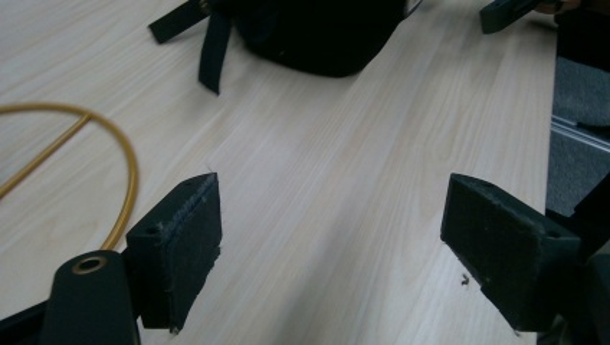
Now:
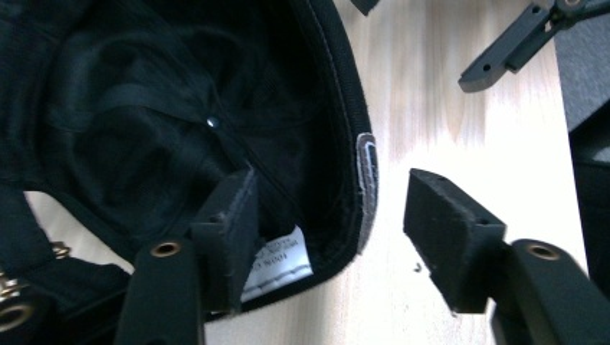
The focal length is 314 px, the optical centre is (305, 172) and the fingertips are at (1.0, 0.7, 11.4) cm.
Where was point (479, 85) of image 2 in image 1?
[493, 22]
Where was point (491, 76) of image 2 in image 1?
[500, 18]
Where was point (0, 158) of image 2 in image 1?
out of view
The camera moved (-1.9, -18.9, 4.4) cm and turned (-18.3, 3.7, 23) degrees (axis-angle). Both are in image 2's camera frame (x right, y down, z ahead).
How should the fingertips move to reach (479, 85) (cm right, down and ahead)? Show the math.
Same point in image 1: (493, 22)
Lens distortion: small
With the camera's turn undone = (493, 22) rotated by (18.3, -3.7, -23) degrees = (403, -201)
Disparity in y = -201 - 85 = -286 px
Pixels from centre = -201 - 172 = -373 px
Depth = (focal length * move down - pixels from centre * move ahead) / disparity = (314 * (-18.9) - (-373) * 4.4) / (-286) = (-5934.6 - (-1641.2)) / (-286) = -4293.4 / (-286) = 15.0 cm
Right of the camera = (x - centre x) * depth / focal length = (479 - 305) * 15.0 / 314 = 8.3 cm
Down from the camera = (y - centre y) * depth / focal length = (85 - 172) * 15.0 / 314 = -4.2 cm
Offset = (right, down, depth) - fingertips = (8.3, -4.2, 15.0) - (1.0, 0.7, 11.4) = (7.3, -4.9, 3.6) cm
Between the fingers? no
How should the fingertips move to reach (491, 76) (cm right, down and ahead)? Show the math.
Same point in image 1: (500, 18)
Lens distortion: small
With the camera's turn undone = (500, 18) rotated by (18.3, -3.7, -23) degrees = (409, -211)
Disparity in y = -211 - 76 = -287 px
Pixels from centre = -211 - 172 = -383 px
Depth = (focal length * move down - pixels from centre * move ahead) / disparity = (314 * (-18.9) - (-383) * 4.4) / (-287) = (-5934.6 - (-1685.2)) / (-287) = -4249.4 / (-287) = 14.8 cm
Right of the camera ≈ 8.9 cm
Down from the camera ≈ -4.6 cm
Offset = (right, down, depth) - fingertips = (8.9, -4.6, 14.8) - (1.0, 0.7, 11.4) = (7.9, -5.3, 3.4) cm
Between the fingers? no
